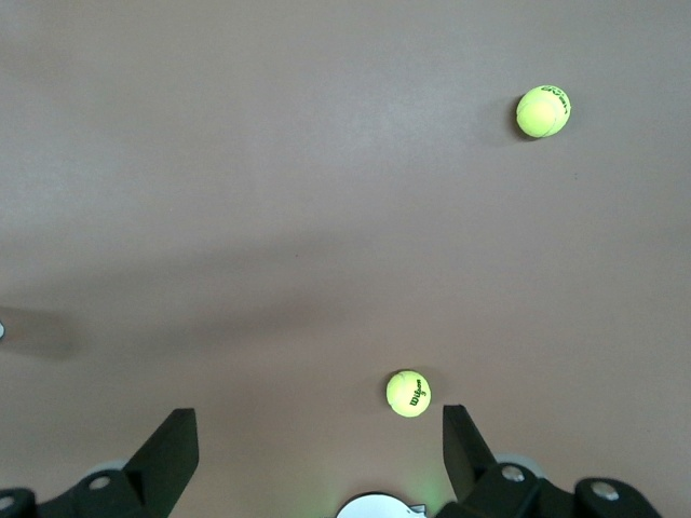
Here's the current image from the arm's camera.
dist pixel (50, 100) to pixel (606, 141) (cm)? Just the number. 80.7
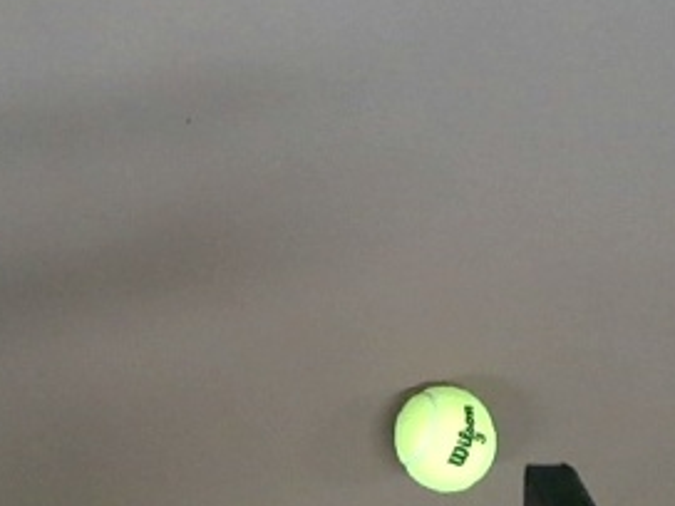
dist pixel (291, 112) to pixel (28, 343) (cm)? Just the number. 24.9
